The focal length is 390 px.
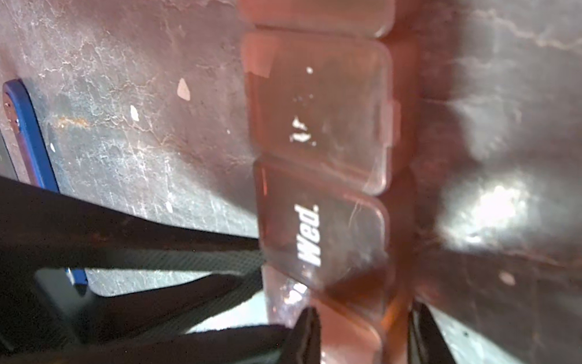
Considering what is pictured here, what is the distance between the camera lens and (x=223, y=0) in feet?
0.40

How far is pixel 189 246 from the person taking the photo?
114 millimetres

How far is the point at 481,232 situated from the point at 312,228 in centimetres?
3.8

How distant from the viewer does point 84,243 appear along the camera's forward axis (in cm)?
10.7

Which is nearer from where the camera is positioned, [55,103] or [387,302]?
[387,302]

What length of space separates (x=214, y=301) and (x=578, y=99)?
109mm

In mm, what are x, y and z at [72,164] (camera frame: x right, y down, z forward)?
(-139, -14, 285)

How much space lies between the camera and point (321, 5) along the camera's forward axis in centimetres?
6.7

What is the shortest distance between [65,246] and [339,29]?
0.08 metres

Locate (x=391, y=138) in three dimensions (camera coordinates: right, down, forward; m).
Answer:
(0.018, -0.007, 0.068)

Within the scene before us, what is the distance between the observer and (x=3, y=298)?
11.3 centimetres

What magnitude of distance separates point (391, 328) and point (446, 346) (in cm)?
1.2

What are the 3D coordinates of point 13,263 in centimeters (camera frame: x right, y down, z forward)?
(-6.1, 1.6, 10.6)

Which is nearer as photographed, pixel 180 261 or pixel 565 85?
pixel 565 85

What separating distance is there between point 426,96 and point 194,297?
9.0cm

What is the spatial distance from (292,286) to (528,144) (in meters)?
0.06

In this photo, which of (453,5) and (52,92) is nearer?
(453,5)

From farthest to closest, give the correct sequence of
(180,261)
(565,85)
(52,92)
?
(52,92)
(180,261)
(565,85)

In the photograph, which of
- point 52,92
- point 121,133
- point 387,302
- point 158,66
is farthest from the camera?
point 52,92

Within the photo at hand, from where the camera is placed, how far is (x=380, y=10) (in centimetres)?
5.9

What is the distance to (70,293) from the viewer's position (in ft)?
0.42

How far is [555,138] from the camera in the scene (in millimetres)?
67

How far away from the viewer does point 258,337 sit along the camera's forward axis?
101 mm
